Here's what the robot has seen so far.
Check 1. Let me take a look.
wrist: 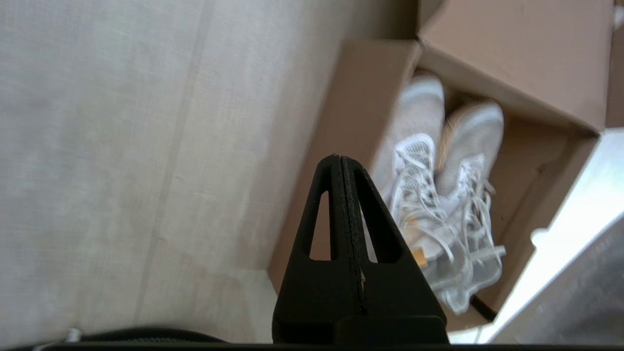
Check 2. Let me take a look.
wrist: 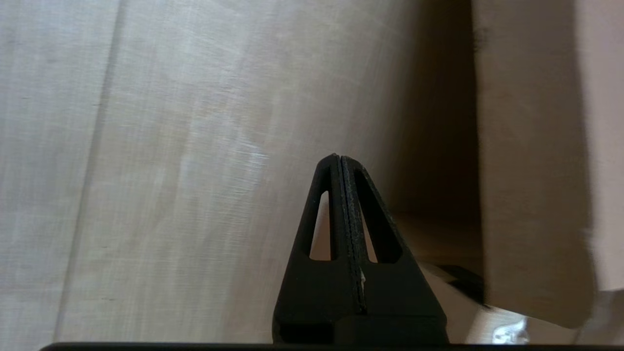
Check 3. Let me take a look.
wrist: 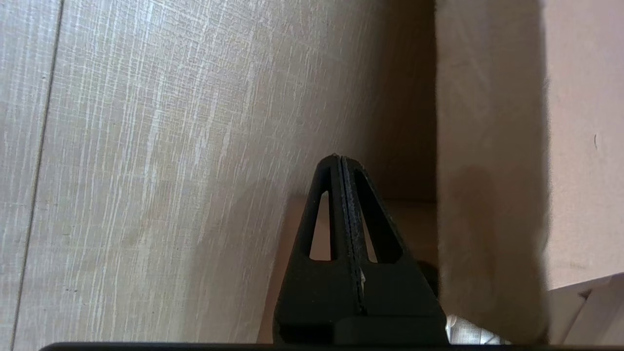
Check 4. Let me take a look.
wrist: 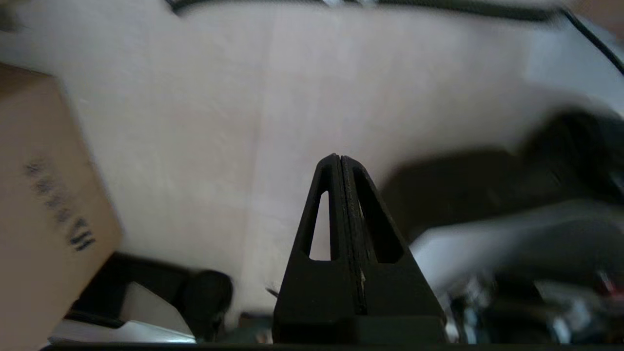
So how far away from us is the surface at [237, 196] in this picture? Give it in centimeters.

74.0 cm

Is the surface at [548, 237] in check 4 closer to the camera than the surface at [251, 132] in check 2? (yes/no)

No

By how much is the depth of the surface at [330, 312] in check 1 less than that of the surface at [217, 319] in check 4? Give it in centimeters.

86.1 cm

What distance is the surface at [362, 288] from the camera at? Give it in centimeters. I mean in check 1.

7.7 cm

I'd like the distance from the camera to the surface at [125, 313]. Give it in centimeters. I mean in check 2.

22.1 cm

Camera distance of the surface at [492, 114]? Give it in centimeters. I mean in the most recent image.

51.5 cm

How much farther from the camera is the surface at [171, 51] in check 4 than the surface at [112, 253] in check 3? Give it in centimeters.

35.2 cm

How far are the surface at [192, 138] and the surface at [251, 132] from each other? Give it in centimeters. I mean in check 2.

4.2 cm

